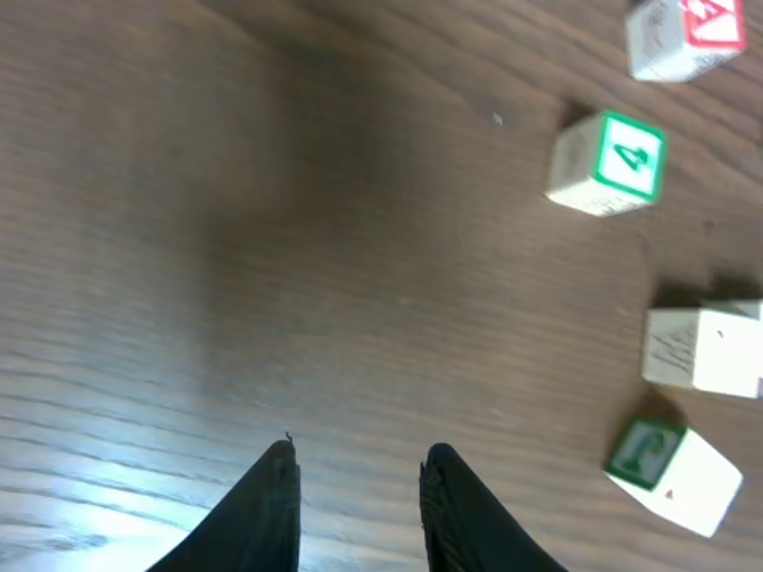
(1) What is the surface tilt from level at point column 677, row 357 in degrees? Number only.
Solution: 88
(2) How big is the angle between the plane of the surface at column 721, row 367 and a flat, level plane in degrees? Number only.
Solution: 2
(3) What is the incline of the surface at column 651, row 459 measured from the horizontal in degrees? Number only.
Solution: 88
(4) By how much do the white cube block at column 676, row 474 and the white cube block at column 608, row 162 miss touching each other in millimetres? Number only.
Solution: 85
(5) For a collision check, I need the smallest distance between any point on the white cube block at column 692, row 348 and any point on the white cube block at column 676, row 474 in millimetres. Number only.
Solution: 14
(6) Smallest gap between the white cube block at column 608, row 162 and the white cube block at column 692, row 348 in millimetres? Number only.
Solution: 46
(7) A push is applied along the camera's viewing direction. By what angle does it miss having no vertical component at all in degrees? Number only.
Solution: 73
